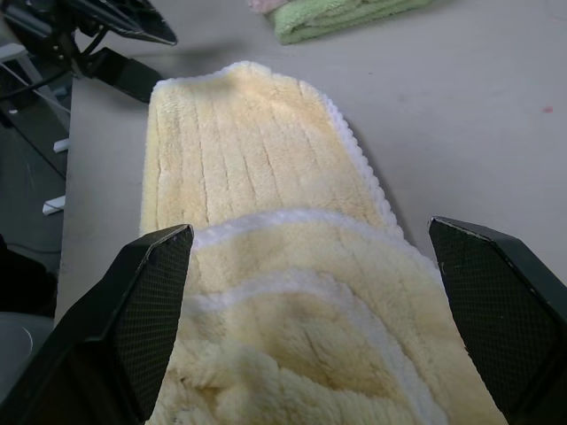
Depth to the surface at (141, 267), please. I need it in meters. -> 0.070
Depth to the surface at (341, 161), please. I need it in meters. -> 0.189
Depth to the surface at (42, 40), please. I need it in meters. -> 0.229
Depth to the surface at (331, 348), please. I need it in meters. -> 0.123
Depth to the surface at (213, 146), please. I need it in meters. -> 0.214
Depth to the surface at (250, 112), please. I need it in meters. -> 0.228
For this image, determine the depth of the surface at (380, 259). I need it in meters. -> 0.147
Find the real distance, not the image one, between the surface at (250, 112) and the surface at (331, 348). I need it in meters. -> 0.159
